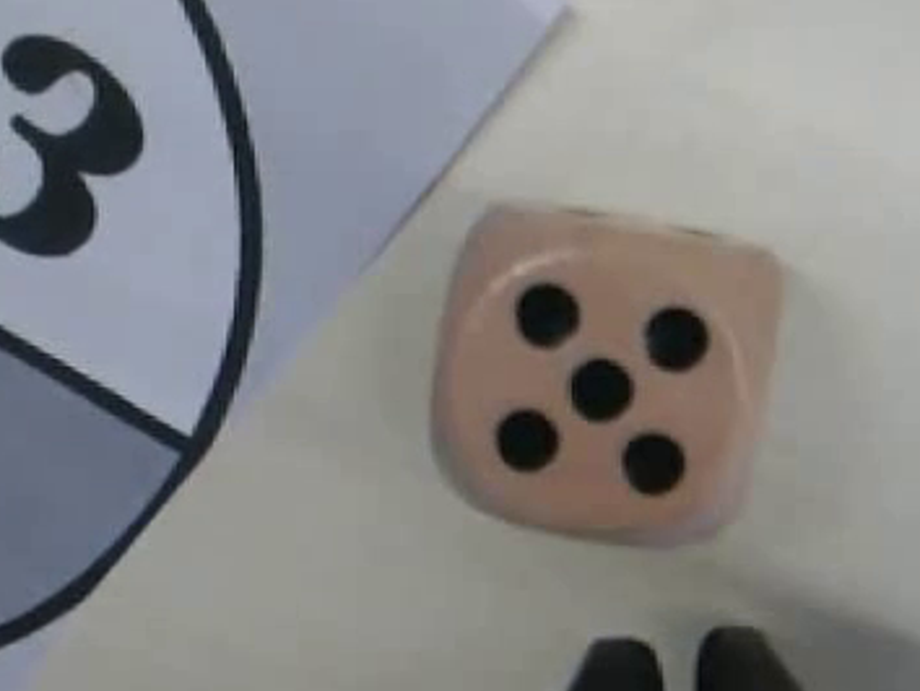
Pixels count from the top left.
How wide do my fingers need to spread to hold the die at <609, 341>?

29 mm

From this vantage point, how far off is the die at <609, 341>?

111 mm

